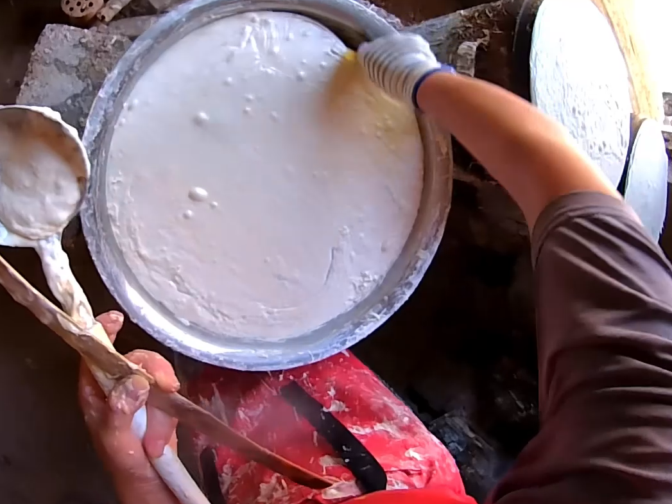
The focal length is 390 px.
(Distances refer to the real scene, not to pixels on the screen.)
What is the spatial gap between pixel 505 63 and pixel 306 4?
0.926ft

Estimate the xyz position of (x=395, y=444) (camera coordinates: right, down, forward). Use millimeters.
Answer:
(80, 245, 457)

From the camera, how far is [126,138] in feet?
1.330

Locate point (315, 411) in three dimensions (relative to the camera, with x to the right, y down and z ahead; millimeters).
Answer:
(-25, 216, 501)

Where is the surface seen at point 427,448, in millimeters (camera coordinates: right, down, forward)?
(125, 258, 464)

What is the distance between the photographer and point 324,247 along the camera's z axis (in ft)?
1.869

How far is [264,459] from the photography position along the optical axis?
26.4cm

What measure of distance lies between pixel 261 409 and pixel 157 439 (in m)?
0.372

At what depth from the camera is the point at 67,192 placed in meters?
0.192

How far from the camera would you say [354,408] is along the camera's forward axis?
1.771 ft

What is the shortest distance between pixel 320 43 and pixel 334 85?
0.206 ft

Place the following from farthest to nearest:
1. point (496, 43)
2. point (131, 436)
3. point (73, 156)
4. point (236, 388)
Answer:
point (236, 388), point (496, 43), point (131, 436), point (73, 156)

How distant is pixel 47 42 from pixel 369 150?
0.594m

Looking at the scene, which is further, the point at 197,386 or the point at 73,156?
the point at 197,386

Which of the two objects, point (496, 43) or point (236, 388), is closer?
point (496, 43)

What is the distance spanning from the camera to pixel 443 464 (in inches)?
17.71

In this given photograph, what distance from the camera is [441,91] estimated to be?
348 millimetres

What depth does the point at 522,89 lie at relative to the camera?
0.451m

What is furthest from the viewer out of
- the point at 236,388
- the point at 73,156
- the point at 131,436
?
the point at 236,388

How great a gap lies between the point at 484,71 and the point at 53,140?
0.549 meters

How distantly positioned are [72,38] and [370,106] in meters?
0.524

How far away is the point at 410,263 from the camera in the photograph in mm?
622
